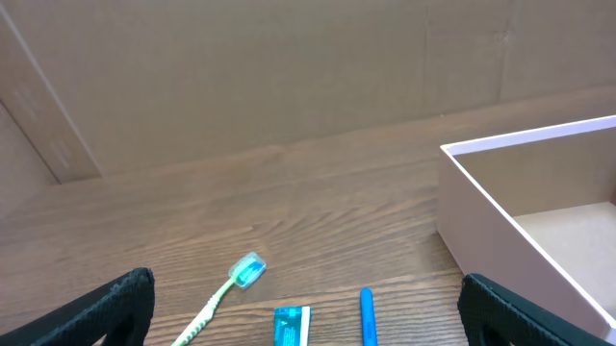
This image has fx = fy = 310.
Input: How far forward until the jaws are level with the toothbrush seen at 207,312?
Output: ~13.2 cm
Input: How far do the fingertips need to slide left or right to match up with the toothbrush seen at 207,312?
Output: Left by 9.4 cm
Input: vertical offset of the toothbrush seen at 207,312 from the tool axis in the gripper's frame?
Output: Down by 17.2 cm
